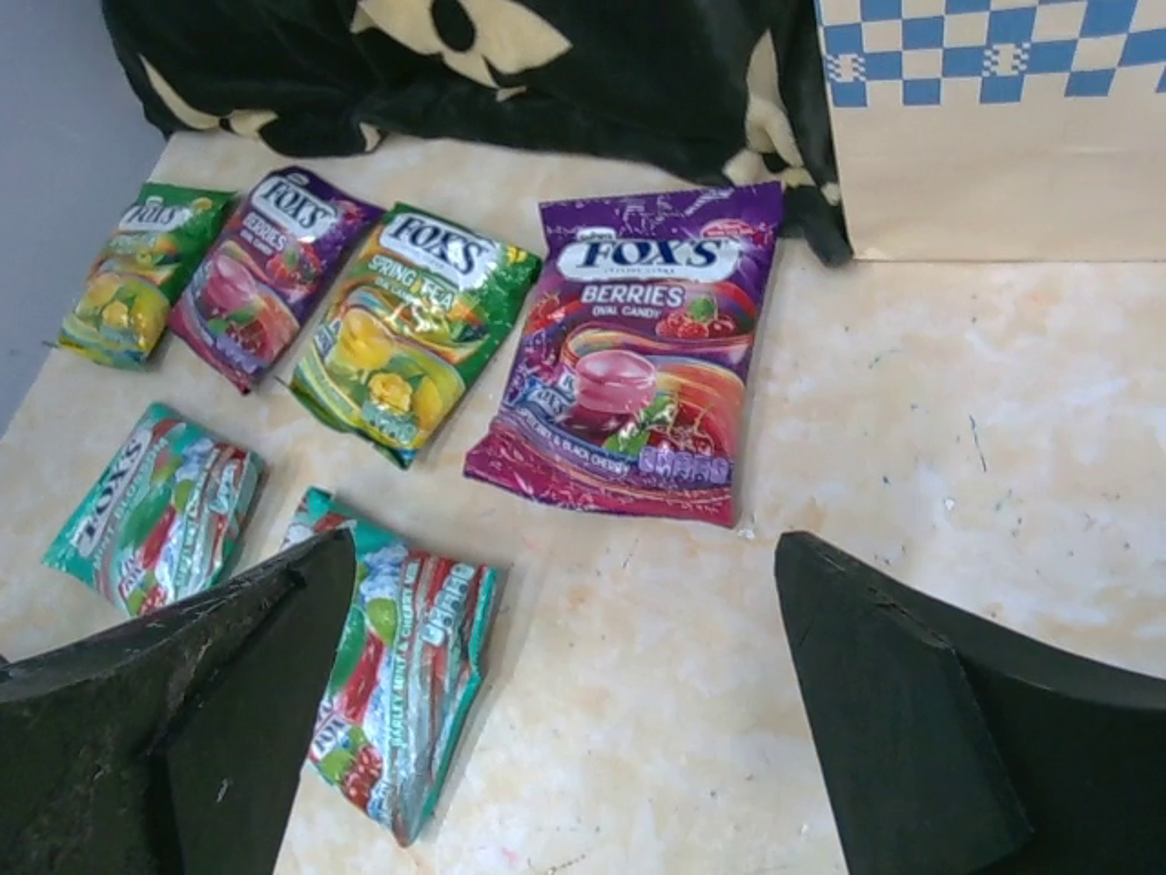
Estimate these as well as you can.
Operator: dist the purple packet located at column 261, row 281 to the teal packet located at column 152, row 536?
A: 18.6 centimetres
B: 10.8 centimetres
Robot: A
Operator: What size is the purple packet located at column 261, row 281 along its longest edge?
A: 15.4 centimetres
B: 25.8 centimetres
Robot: A
